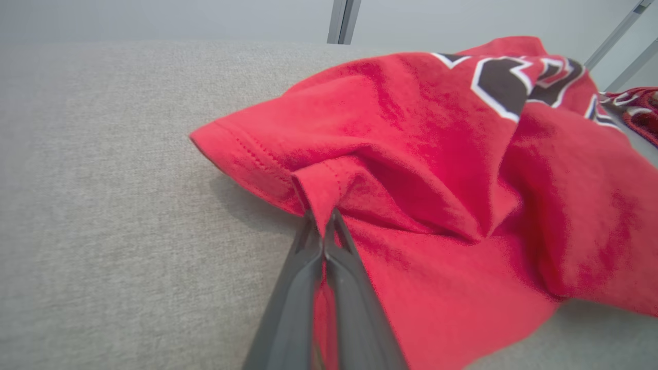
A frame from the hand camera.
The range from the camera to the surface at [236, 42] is 26.2cm.
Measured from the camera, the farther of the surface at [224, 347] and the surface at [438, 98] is the surface at [438, 98].
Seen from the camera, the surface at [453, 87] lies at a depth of 12.8cm.
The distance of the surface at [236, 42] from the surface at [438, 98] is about 23.1cm.
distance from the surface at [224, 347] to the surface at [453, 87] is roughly 15.9cm
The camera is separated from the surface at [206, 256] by 11.2cm.
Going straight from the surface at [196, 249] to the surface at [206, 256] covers 0.6cm.
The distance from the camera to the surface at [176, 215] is 12.0cm.
